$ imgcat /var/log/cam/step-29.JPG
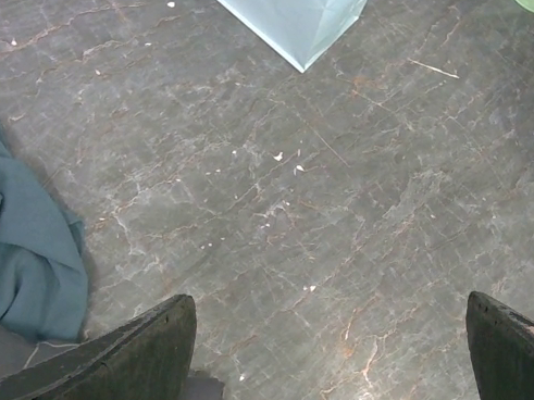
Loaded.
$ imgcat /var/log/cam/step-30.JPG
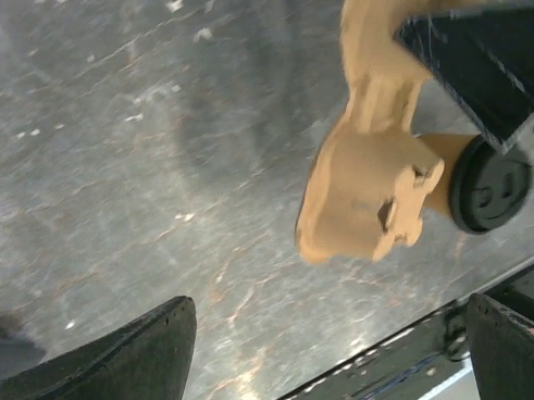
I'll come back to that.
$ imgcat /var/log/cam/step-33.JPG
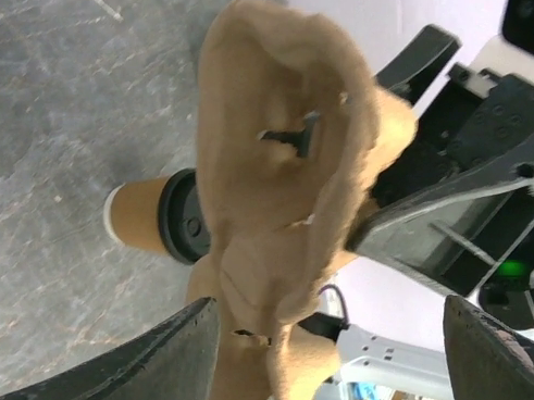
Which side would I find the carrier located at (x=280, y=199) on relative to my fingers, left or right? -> left
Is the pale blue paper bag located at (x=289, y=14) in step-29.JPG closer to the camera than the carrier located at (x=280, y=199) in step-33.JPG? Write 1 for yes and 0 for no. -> 0
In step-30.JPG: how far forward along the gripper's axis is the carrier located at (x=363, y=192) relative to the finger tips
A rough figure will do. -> 4 inches
